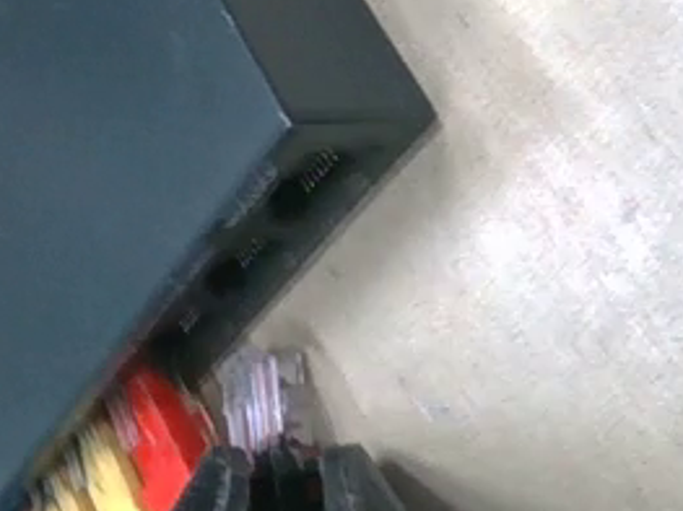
Who's closer to the camera, the point at column 245, row 341 or the point at column 494, row 403?
Of the point at column 245, row 341 and the point at column 494, row 403, the shallower in depth is the point at column 494, row 403.
Tell me which of the point at column 551, row 35 and the point at column 120, row 348 sits nearer to the lens.
Of the point at column 551, row 35 and the point at column 120, row 348, the lower depth value goes to the point at column 551, row 35.
Given 5.5 centimetres, is the point at column 349, row 107 nearer the camera than that?
Nope.
What distance separates the point at column 24, row 387 from the camera? Round it.
The estimated depth of the point at column 24, row 387 from the camera is 16 centimetres.
